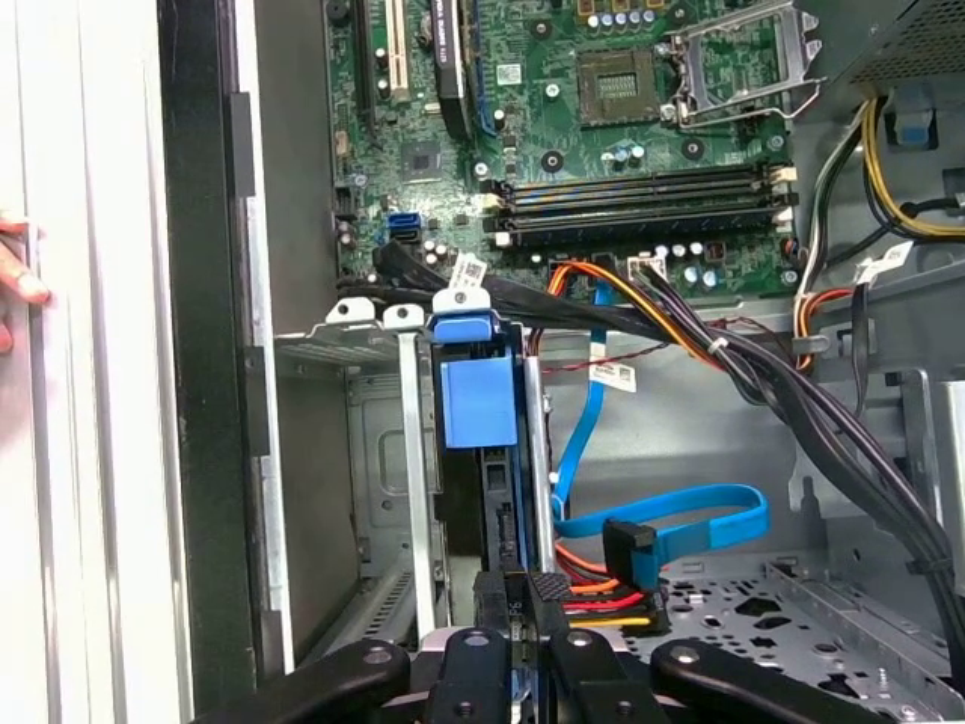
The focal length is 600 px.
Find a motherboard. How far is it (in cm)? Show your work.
Pixel: (517, 134)
Endpoints: (333, 149), (789, 149)
Span in pixels = 789 - 333 = 456 px
Actual span ~ 24.5 cm
Depth = focal length * actual span / span in pixels = 600 * 24.5 / 456 = 32.2 cm
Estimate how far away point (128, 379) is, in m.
0.35
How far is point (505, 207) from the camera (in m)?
0.31
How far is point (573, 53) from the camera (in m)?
0.33
